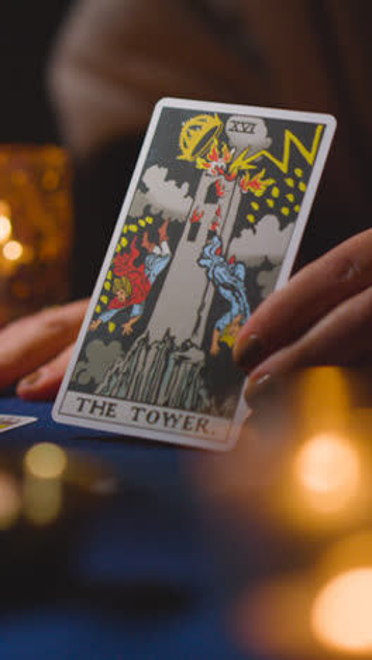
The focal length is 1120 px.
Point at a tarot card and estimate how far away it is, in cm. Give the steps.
Location: (192, 268)
Edges: (124, 432), (259, 110)
Apparent size = sqrt((259 - 124)^2 + (432 - 110)^2) = 349 px
Physical size ≈ 11.7 cm
Depth = focal length * physical size / apparent size = 1120 * 11.7 / 349 = 37.5 cm
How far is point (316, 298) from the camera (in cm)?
34.7
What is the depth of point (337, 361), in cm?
35.3
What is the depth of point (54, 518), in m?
0.304
